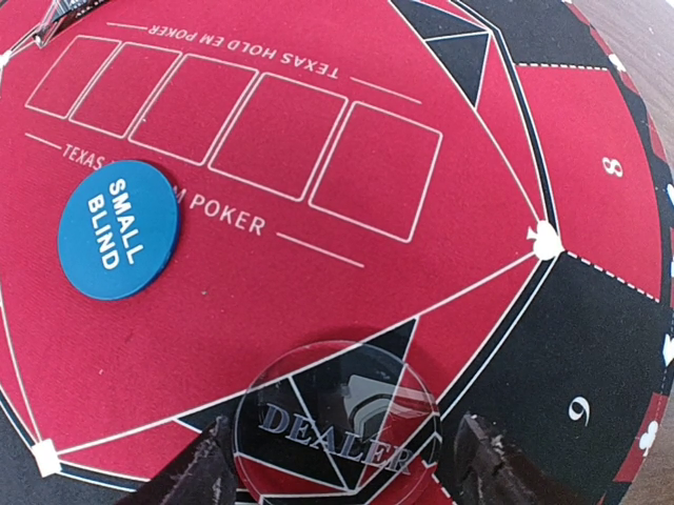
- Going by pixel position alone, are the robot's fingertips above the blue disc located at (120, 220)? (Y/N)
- N.
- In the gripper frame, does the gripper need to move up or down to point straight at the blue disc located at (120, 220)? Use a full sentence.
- To aim directly at the blue disc located at (120, 220), the end effector must shift, in its own frame, up.
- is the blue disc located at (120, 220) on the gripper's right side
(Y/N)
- N
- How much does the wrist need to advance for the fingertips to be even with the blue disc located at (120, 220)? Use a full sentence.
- The approach-axis offset between the TCP and the blue disc located at (120, 220) is 3.5cm.
